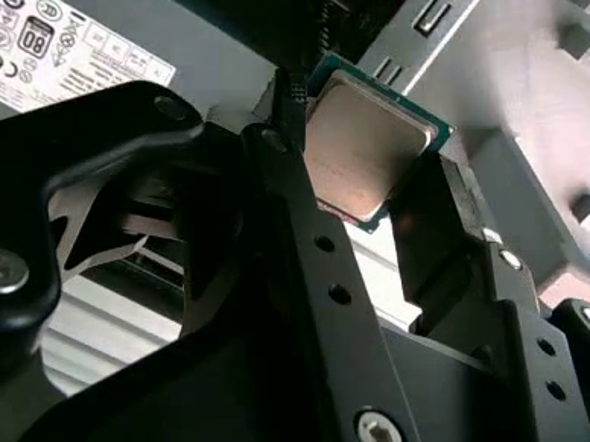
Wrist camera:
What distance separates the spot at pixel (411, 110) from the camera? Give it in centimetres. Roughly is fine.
Depth: 15 centimetres.
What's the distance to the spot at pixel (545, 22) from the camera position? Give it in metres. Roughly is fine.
I'd say 0.32 metres.
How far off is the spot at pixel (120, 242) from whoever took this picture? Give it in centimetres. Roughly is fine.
About 11 centimetres.
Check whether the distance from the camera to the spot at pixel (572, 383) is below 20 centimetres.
Yes
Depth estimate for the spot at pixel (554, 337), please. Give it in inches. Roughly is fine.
Around 4 inches.
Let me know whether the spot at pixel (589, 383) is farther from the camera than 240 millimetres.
No
